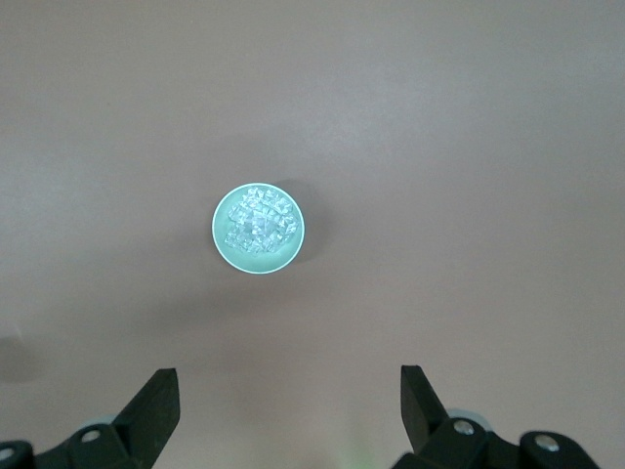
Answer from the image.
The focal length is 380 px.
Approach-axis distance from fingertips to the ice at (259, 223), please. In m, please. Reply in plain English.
Approx. 0.426 meters.
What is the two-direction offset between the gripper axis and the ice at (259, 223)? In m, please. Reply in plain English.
Just 0.071 meters to the left and 0.030 meters up.
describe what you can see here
a small round mint-green bowl sits on a plain greyish surface, with a pile of clear, shiny pieces in it. two black gripper fingers poke in from the bottom corners, and the rest of the surface is mostly empty apart from some soft shadows and reflections.
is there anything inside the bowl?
yes, it's holding a bunch of small clear pieces.
